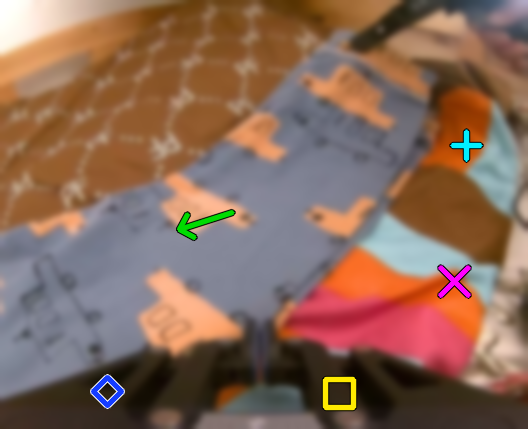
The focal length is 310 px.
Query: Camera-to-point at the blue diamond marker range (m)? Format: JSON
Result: {"answer_m": 0.059}
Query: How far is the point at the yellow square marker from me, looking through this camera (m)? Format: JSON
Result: {"answer_m": 0.063}
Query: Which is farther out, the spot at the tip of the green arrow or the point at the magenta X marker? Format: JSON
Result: {"answer": "spot at the tip of the green arrow"}
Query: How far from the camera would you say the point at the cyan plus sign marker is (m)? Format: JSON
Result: {"answer_m": 0.248}
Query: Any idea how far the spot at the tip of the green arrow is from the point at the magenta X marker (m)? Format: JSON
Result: {"answer_m": 0.191}
